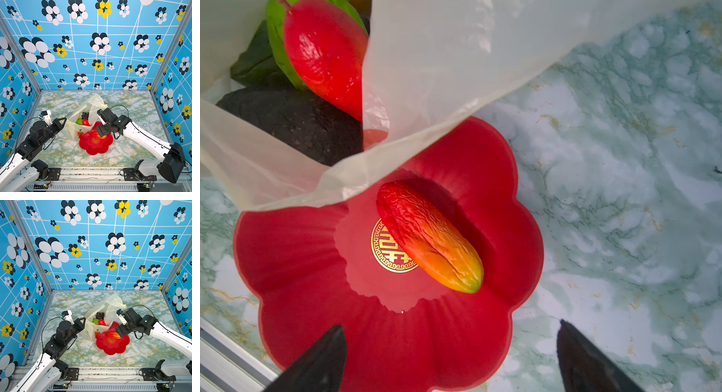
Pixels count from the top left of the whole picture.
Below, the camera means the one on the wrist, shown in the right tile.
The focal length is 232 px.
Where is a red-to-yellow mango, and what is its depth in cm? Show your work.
Location: (430, 238)
Edge pixels: (379, 188), (479, 288)
Apparent span = sqrt((479 - 379)^2 + (288 - 188)^2) = 141 px
Physical span: about 11.9 cm
Distance = focal length * physical span / apparent span = 232 * 11.9 / 141 = 19.6 cm
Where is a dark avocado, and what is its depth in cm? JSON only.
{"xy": [299, 123], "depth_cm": 15.1}
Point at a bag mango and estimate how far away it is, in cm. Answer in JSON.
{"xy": [326, 54], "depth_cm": 12.7}
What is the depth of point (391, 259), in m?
0.240
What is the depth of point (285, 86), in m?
0.177
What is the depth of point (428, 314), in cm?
23.4
